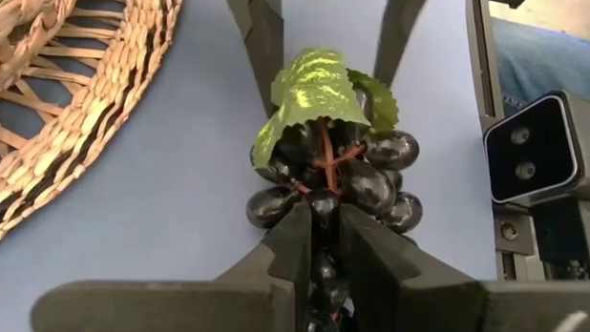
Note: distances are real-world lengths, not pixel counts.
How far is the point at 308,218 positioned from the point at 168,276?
3.03 inches

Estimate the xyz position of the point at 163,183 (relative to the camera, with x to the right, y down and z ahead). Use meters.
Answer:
(-0.063, 0.008, 0.147)

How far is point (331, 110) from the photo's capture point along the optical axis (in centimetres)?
9.9

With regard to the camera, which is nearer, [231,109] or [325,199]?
[325,199]

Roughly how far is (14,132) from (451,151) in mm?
224

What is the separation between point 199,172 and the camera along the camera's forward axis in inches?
5.97

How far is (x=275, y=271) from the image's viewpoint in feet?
0.202

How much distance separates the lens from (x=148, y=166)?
15.0 centimetres

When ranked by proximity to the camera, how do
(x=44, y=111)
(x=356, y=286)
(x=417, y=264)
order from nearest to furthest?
1. (x=417, y=264)
2. (x=356, y=286)
3. (x=44, y=111)

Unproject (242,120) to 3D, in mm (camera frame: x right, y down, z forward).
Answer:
(-28, -24, 166)

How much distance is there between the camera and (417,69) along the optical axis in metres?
0.194

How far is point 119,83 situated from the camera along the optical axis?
0.161 metres

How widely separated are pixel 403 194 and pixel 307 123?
0.051 metres

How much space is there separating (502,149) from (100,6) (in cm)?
23.8

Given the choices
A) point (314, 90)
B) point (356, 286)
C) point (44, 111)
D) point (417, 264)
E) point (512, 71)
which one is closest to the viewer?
point (417, 264)

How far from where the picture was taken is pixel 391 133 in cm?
12.8

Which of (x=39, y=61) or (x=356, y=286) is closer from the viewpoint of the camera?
(x=356, y=286)

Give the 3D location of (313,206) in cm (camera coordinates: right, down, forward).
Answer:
(0.7, 1.4, 11.0)

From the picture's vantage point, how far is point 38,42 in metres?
0.154

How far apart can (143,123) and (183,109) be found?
0.021m

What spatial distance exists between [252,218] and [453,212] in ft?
0.339

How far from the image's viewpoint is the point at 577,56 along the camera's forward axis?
1.403 ft

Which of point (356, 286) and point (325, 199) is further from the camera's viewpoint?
point (325, 199)
